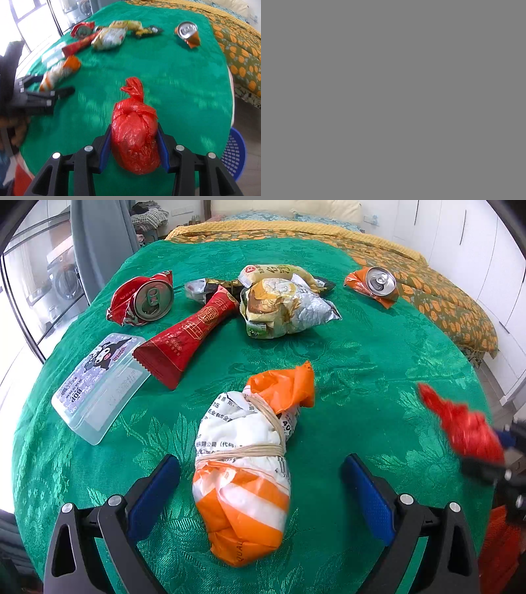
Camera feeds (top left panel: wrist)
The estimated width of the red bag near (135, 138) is 0.04 m.
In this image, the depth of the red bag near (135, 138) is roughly 0.09 m.
